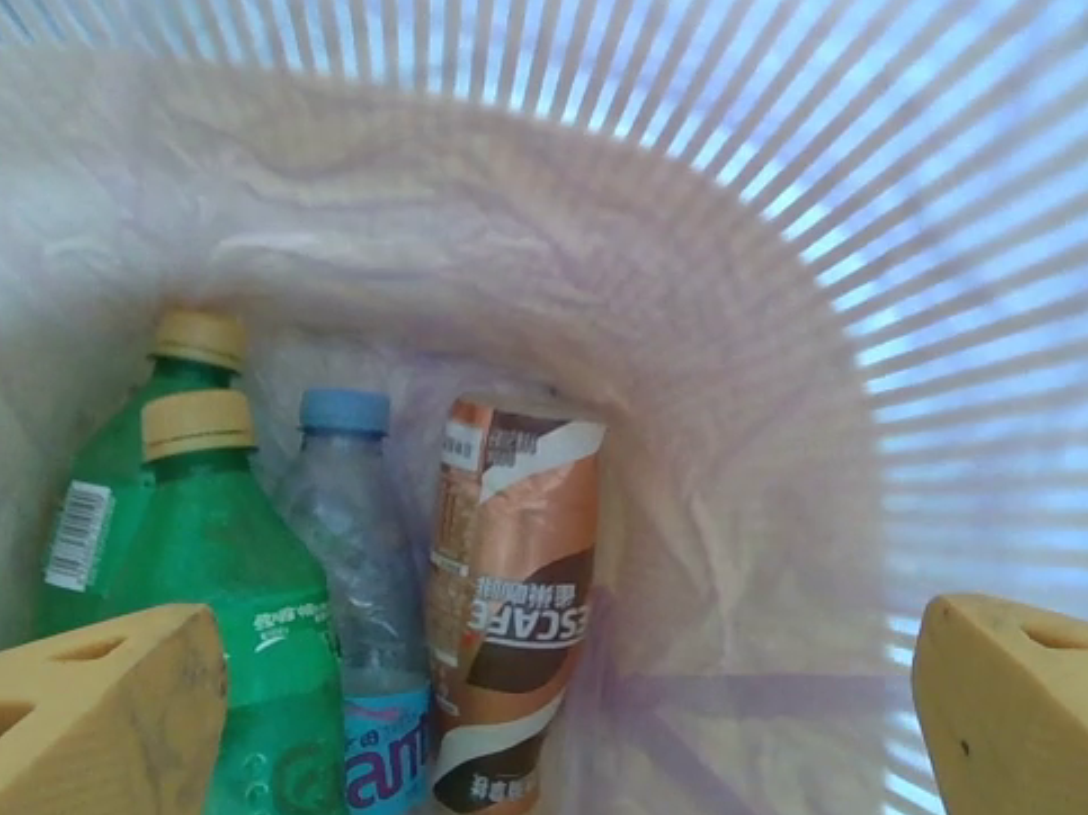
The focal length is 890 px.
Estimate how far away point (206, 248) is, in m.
0.243
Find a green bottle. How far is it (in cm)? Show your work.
Position in the image: (197, 350)
Edges: (36, 625), (213, 316)
Size in the image = sqrt((213 - 36)^2 + (625 - 316)^2) = 356 px
Real size: about 11.0 cm
Depth = focal length * real size / size in the image = 890 * 11.0 / 356 = 27.5 cm
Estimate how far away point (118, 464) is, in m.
0.272
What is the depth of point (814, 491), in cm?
19.0
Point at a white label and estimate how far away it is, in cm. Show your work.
Position in the image: (88, 500)
Edges: (64, 588), (92, 484)
Size in the image = sqrt((92 - 64)^2 + (588 - 484)^2) = 108 px
Real size: about 3.2 cm
Depth = focal length * real size / size in the image = 890 * 3.2 / 108 = 26.4 cm
